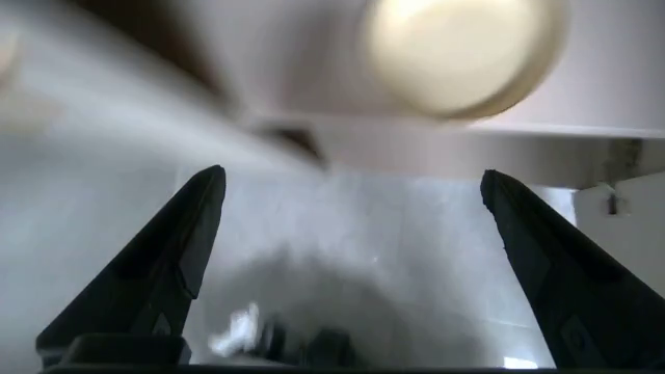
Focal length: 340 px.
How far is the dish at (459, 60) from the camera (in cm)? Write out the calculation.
Actual size: about 14.4 cm
Opposite edges: (367, 60), (555, 60)
Size in pixels = 555 - 367 = 188 px
Depth = focal length * actual size / size in pixels = 340 * 14.4 / 188 = 26.0 cm
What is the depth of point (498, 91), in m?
0.26
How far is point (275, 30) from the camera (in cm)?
32.2
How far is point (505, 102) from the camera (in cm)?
26.1
